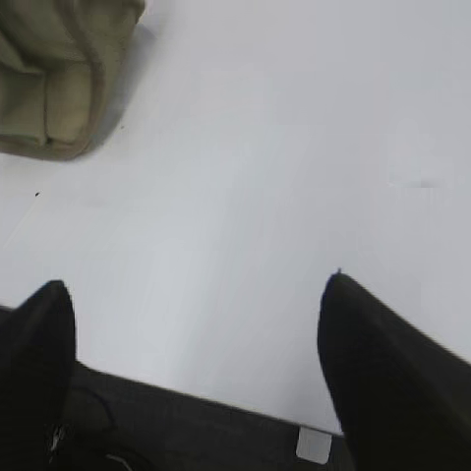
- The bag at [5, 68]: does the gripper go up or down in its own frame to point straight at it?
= up
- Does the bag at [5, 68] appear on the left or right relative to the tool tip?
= left
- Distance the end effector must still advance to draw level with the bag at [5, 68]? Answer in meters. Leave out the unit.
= 0.209
